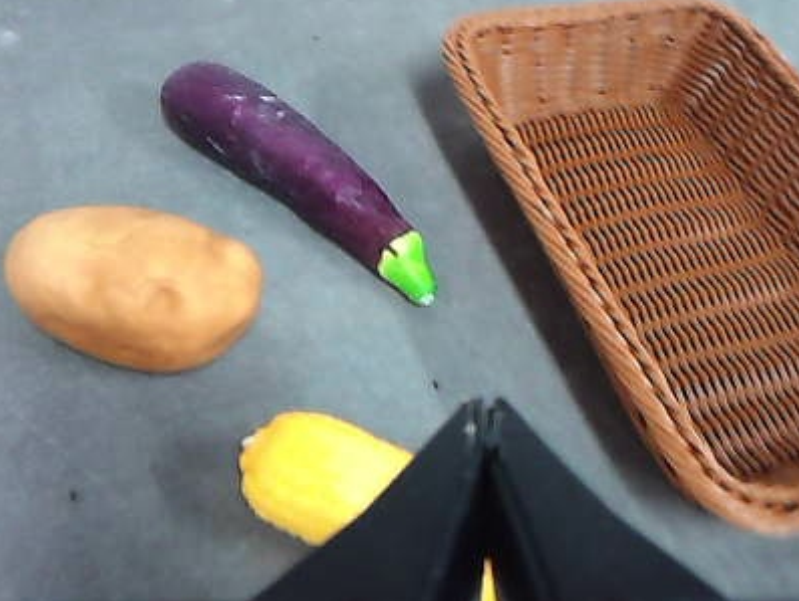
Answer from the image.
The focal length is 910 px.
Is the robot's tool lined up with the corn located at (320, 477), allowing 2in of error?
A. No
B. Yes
A
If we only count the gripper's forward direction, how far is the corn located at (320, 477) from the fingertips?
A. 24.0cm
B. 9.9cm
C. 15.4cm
C
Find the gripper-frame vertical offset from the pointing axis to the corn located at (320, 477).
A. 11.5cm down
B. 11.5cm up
A
